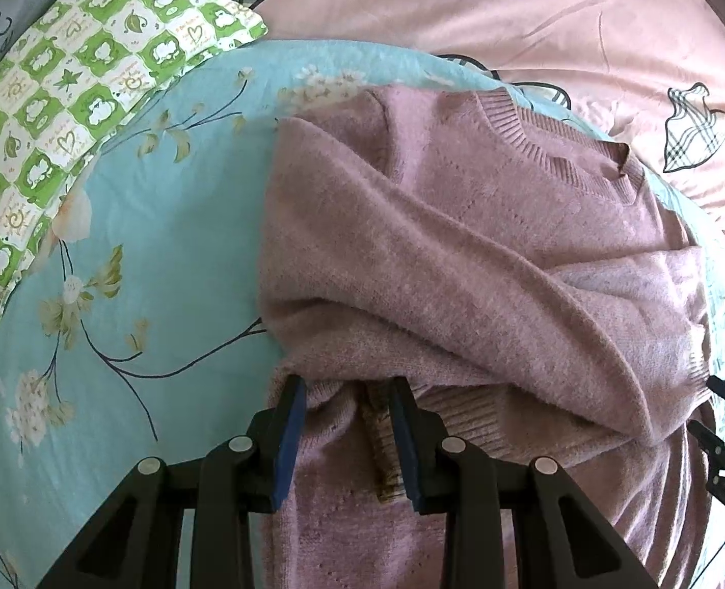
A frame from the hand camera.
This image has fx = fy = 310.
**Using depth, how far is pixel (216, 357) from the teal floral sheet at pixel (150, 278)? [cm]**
It comes to 6.0 centimetres.

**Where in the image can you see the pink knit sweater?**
(455, 247)

